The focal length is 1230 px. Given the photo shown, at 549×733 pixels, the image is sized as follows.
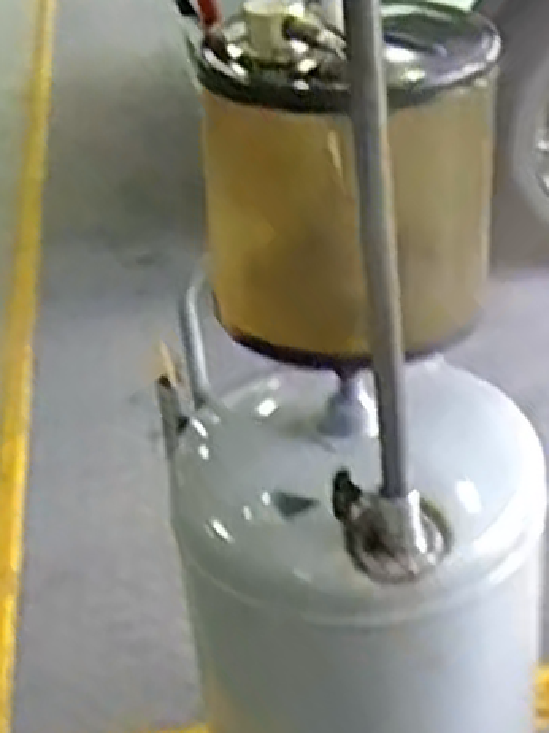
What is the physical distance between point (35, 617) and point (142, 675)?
23.8 cm

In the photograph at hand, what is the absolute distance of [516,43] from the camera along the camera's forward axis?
8.117 ft

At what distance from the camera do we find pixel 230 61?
1002mm

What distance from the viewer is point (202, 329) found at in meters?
1.360

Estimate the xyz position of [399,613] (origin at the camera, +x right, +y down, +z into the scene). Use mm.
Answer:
(115, 228, 1151)

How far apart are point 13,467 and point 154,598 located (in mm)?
556

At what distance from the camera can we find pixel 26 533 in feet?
7.290

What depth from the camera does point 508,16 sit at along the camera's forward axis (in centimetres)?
237.6

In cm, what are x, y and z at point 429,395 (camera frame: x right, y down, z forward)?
(16.8, 3.1, 134.0)

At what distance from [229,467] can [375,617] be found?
267 millimetres

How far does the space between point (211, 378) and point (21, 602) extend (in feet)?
2.965

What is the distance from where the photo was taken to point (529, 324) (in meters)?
2.447

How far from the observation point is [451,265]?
44.82 inches

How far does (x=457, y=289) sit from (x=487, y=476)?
275 mm

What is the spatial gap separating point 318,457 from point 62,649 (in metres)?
0.965

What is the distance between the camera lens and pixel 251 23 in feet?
3.109

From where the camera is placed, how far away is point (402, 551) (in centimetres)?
111.8

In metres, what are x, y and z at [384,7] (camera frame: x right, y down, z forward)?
(0.080, -0.260, 0.878)
